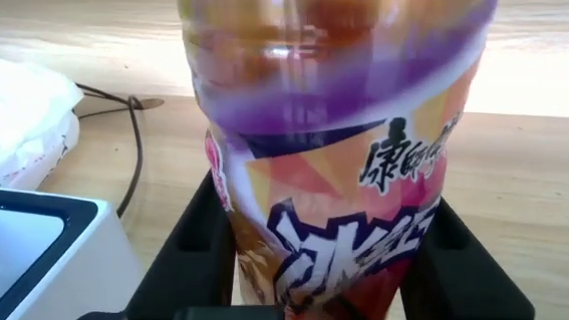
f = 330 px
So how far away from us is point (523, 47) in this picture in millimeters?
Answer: About 382 mm.
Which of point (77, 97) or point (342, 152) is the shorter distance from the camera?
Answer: Point (342, 152).
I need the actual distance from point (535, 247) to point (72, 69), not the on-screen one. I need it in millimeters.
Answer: About 660 mm.
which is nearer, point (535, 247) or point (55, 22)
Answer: Point (535, 247).
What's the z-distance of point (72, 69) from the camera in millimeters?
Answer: About 554 mm.
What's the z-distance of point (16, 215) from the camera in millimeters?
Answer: About 171 mm.
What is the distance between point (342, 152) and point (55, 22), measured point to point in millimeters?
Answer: About 623 mm.
